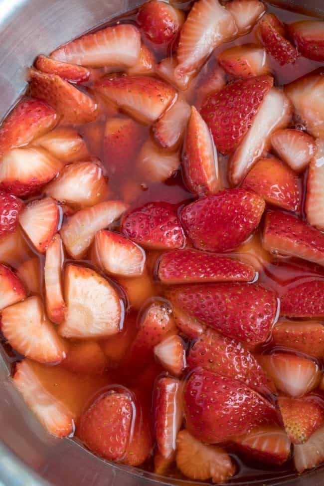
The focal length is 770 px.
Is the halved strawberry at x=201, y=268 less than 20 cm out from the lens?
A) No B) Yes
Answer:
A
Depth estimate for the chopped fruit at x=229, y=308, please.
A) 47.8 cm B) 92.1 cm C) 24.8 cm D) 12.8 cm
Answer:
C
what is distance between the macerated strawberry at x=223, y=219 and the halved strawberry at x=201, y=268
Answer:
1.7 cm
Depth estimate for pixel x=168, y=35, please.
A) 27.3 cm B) 12.7 cm C) 5.9 cm D) 58.4 cm
Answer:
A
If I drew a straight line from the chopped fruit at x=229, y=308 to pixel x=296, y=242, how long would it be?
A) 0.5 cm B) 1.7 cm C) 0.9 cm D) 3.2 cm
Answer:
D
